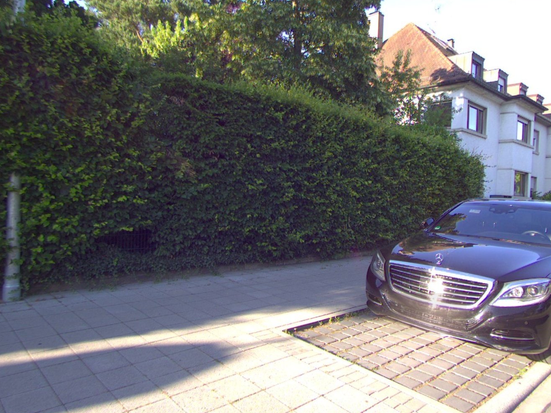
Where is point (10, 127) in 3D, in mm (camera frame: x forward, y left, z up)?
(4495, 2945, 844)

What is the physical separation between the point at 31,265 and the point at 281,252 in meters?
3.94

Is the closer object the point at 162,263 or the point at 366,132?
the point at 162,263

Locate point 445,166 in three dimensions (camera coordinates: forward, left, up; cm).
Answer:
(1151, -465, 106)

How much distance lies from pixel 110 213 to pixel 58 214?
0.63 meters

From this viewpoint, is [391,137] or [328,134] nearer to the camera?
[328,134]

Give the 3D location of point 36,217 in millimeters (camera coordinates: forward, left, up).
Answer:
(4676, 2747, -126)

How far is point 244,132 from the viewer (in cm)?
655

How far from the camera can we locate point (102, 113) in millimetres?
5063

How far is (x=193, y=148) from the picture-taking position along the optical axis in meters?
6.24

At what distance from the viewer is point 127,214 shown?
5390mm

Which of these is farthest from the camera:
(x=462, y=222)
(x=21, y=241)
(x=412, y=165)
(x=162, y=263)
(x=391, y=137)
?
(x=412, y=165)

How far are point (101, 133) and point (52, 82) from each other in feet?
2.52

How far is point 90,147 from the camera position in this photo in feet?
16.4

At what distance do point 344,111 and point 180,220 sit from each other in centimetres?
392

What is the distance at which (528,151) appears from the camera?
24.4m

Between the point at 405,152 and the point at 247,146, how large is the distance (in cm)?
486

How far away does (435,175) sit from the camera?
1095cm

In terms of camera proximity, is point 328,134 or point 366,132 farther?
point 366,132

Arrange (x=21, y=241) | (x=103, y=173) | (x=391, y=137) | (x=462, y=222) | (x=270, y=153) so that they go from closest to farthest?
(x=21, y=241) < (x=103, y=173) < (x=462, y=222) < (x=270, y=153) < (x=391, y=137)

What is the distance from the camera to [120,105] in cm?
531

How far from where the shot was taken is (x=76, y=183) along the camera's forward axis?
4.84 meters

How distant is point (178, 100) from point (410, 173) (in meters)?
6.37
